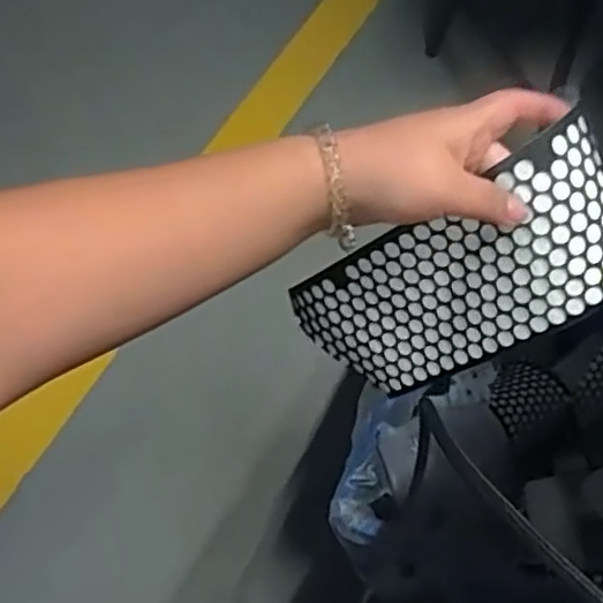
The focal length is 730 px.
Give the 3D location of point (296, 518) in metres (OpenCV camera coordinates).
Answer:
(-0.004, 0.294, 0.963)

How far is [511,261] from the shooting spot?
40.7cm

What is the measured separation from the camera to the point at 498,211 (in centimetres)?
38.1

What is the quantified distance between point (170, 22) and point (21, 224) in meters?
1.474

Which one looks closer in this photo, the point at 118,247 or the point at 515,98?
the point at 118,247

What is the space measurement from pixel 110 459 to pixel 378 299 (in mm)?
651

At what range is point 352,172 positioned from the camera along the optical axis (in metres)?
0.364

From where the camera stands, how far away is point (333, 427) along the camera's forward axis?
0.983 meters

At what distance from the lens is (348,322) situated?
489 millimetres

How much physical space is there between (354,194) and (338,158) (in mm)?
19

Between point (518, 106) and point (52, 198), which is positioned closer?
point (52, 198)

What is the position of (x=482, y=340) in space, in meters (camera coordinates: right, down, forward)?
(0.112, 0.025, 0.437)

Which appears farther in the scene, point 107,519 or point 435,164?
point 107,519

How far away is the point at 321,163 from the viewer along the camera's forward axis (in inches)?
14.43

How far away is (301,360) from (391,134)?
2.121 feet

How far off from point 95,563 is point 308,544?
277mm

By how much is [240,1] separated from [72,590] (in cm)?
124.8

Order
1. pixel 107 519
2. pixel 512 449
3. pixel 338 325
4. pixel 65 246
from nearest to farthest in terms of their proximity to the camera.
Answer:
pixel 65 246, pixel 338 325, pixel 512 449, pixel 107 519

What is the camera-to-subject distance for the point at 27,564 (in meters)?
0.956

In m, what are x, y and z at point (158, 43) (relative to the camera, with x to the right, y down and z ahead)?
(-0.293, -0.543, 1.725)

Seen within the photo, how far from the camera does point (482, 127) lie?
1.246 ft

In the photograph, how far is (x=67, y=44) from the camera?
1688 mm

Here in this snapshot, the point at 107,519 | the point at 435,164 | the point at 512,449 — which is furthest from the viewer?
the point at 107,519
